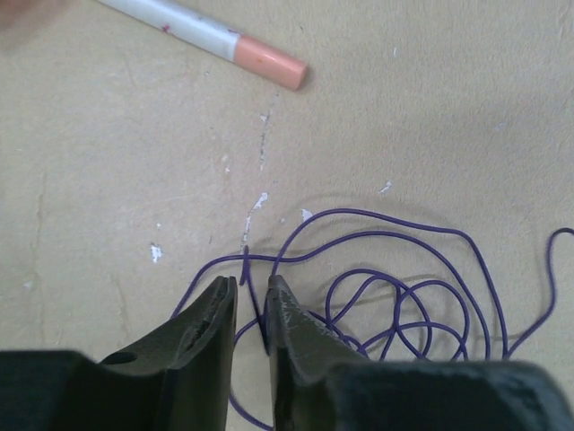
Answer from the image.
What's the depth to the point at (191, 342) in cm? 8.1
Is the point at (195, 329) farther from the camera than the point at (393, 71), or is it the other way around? point at (393, 71)
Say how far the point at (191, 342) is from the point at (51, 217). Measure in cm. 13.3
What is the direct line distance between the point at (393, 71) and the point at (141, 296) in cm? 15.3
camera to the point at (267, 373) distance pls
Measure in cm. 17.8
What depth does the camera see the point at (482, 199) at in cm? 17.2
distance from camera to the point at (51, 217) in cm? 17.6
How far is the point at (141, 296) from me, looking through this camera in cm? 17.7
